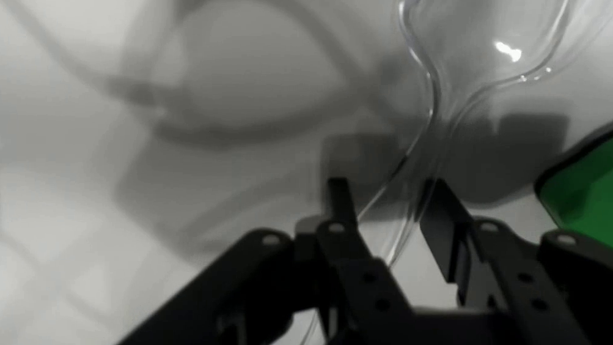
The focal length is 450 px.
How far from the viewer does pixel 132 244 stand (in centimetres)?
17.3

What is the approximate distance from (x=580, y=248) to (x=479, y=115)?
0.056 meters

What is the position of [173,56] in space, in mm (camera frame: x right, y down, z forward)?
(-42, -37, 142)

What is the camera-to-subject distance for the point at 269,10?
0.449 feet

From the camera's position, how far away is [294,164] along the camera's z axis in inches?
6.31

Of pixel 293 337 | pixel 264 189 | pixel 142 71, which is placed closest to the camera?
pixel 142 71

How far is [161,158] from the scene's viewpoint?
15.7 cm

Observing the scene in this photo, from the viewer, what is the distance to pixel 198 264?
0.179 meters

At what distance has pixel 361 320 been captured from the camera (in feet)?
0.279

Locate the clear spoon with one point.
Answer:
[480, 48]

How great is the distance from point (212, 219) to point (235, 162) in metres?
0.026

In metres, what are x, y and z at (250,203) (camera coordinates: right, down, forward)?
(-0.021, 0.011, 0.166)

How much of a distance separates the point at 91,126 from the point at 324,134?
0.079 metres

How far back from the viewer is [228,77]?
0.145m

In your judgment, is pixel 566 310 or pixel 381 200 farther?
pixel 381 200

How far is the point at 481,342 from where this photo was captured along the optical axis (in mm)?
89

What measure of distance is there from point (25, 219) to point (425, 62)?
6.07 inches

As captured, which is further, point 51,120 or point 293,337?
point 293,337
